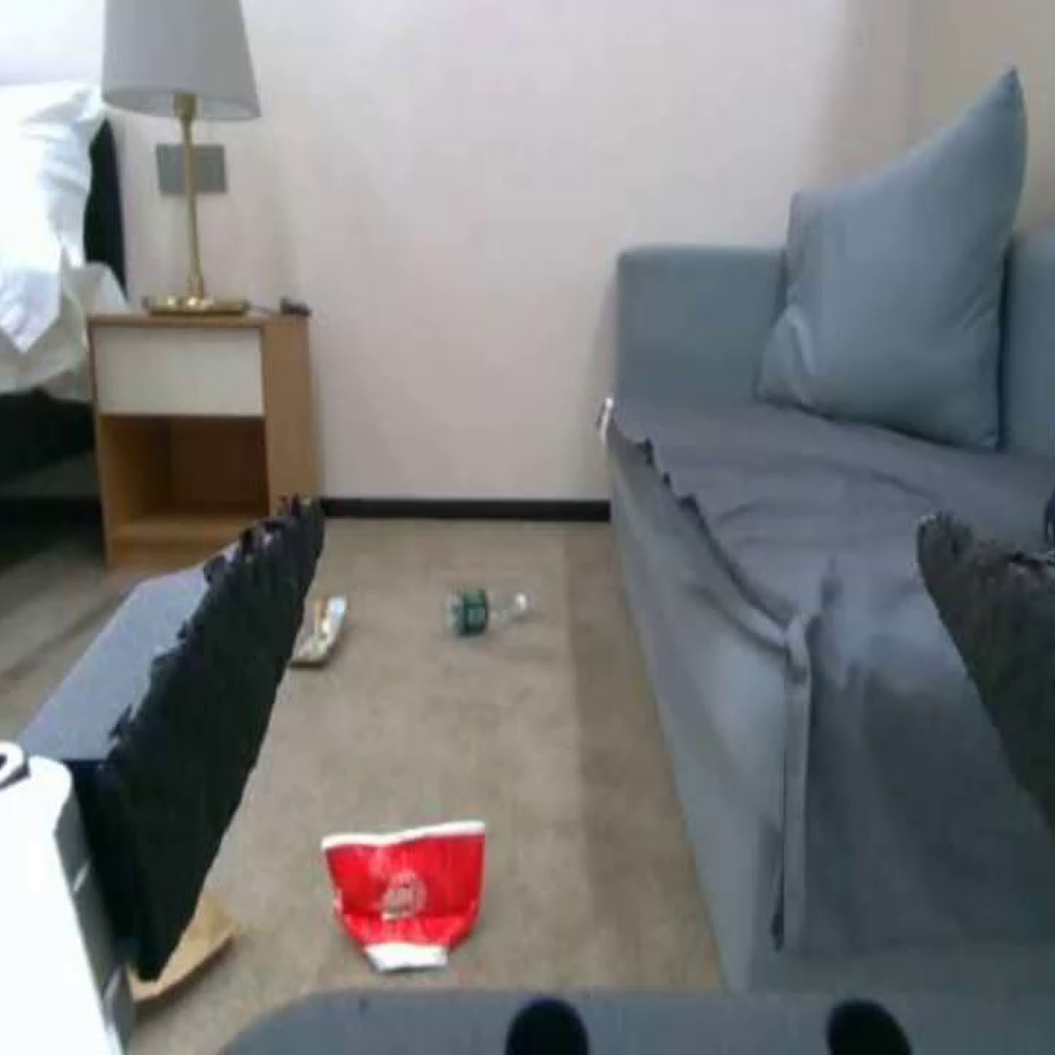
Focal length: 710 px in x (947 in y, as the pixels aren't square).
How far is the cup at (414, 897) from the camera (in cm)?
72.9
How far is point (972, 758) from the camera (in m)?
0.520
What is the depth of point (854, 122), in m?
1.903
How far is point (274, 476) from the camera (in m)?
1.671
